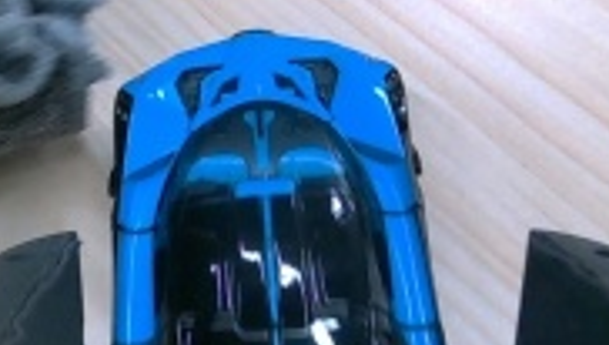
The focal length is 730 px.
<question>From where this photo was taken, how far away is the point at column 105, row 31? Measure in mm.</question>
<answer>214 mm</answer>
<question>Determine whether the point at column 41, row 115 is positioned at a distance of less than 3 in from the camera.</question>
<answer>Nope</answer>
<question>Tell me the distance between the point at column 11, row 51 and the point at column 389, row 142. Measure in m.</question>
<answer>0.080 m</answer>
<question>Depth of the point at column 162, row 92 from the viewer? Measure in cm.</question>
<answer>17.0 cm</answer>
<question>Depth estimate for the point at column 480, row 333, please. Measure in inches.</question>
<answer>6.3 in</answer>
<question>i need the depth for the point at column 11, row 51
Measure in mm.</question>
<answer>143 mm</answer>
